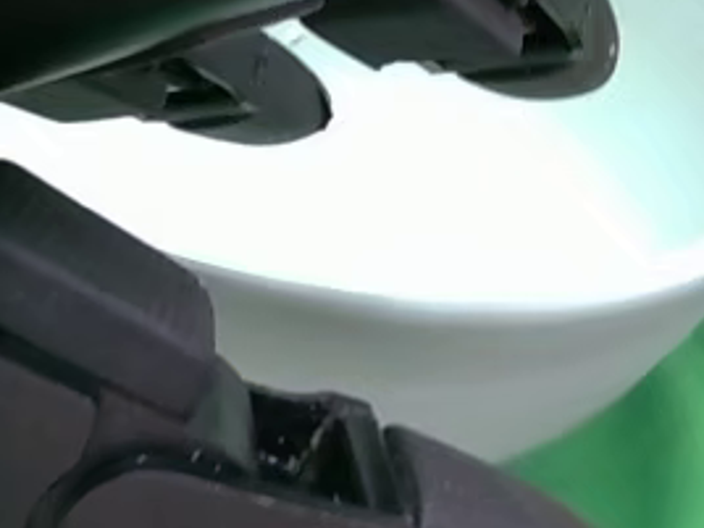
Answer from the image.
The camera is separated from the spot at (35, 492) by 9.2 centimetres.
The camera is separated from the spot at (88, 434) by 9.3 centimetres.
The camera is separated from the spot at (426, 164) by 31.3 centimetres.
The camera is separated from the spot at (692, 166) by 29.1 centimetres.
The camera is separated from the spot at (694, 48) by 29.5 centimetres.
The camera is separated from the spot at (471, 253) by 30.9 centimetres.
